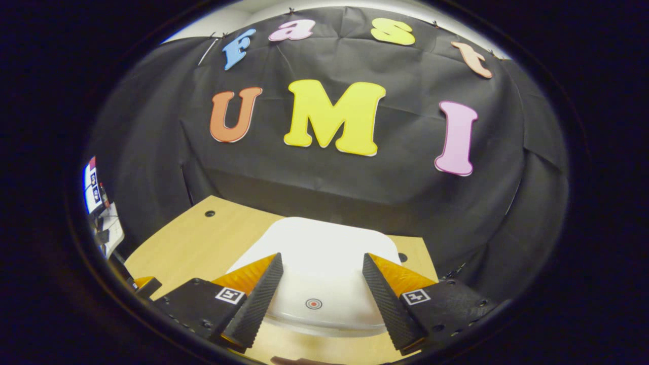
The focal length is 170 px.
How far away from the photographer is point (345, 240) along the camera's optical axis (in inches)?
9.27

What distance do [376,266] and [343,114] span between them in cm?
54.0

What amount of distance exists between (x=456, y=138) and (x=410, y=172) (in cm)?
23.7

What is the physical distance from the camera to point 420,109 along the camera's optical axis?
436mm

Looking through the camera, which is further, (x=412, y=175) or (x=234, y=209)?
(x=234, y=209)

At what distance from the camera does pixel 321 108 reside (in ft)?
1.714

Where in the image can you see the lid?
[319,258]

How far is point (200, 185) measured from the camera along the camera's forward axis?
0.802 meters

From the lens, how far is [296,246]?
8.15 inches

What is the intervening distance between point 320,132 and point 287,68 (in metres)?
0.362

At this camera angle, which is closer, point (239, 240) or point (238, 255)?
point (238, 255)

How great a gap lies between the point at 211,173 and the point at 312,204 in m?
0.616

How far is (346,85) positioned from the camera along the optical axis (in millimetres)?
469

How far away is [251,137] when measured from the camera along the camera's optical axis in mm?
615

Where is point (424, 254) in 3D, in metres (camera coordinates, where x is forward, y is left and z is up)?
(0.541, -0.414, -0.324)

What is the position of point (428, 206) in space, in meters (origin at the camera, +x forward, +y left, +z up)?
(0.553, -0.403, -0.084)

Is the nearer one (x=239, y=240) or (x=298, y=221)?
(x=298, y=221)

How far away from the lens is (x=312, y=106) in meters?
0.525
